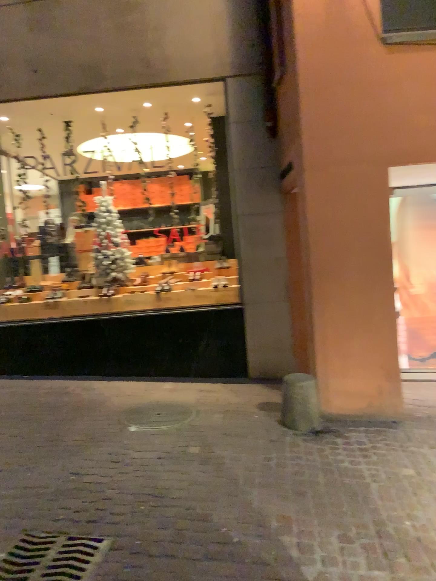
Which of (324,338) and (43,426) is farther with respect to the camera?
(324,338)

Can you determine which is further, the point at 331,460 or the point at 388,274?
the point at 388,274

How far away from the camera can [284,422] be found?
4113mm

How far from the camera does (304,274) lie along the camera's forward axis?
4.25 meters

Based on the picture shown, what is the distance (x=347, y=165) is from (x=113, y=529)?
3255mm

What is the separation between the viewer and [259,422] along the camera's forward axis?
13.5 feet

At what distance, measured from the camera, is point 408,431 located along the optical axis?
12.8 feet

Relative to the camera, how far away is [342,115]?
4102 millimetres

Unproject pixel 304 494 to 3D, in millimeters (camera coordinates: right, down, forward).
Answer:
(525, 1268, 2898)

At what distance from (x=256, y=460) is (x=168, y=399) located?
1566 mm

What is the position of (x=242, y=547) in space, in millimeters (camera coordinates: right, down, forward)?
(129, 1308, 2396)

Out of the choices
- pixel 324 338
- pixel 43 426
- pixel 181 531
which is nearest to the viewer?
pixel 181 531

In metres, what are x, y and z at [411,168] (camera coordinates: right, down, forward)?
(1.65, -0.99, 4.10)

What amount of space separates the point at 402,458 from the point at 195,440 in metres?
1.51

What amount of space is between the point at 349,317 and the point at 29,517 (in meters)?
2.85

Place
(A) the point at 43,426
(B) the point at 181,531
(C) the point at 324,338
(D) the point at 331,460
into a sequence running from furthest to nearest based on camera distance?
1. (C) the point at 324,338
2. (A) the point at 43,426
3. (D) the point at 331,460
4. (B) the point at 181,531

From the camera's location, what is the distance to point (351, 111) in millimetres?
4098

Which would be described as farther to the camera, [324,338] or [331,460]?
[324,338]

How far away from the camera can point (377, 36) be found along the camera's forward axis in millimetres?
4051

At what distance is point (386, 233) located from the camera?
414cm

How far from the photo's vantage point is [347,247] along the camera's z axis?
13.6ft

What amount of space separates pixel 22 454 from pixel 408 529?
8.42 ft

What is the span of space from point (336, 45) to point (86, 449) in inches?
150
